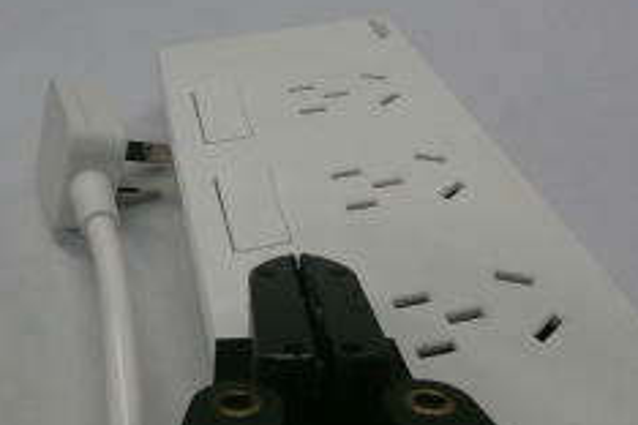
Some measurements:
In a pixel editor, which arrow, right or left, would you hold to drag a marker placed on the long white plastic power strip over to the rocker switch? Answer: left
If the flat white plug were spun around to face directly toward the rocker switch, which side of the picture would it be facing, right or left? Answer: right
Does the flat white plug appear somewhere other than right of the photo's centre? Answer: yes
